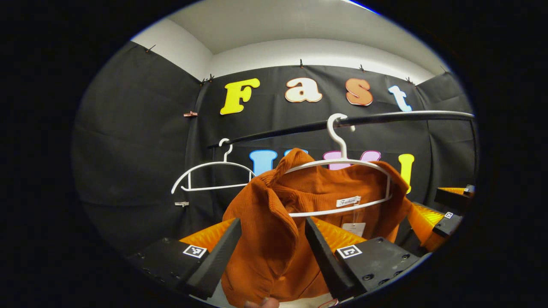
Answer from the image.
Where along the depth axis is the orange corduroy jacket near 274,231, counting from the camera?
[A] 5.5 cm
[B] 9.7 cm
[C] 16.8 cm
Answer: [C]
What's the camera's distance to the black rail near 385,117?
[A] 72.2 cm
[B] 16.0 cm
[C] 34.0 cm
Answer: [B]
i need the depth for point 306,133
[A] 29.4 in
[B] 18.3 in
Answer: [A]
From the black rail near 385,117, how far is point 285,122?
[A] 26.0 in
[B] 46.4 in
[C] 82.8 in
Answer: [A]
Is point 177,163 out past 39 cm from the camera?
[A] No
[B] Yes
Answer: [B]
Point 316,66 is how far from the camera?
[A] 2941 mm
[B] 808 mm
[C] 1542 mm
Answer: [B]
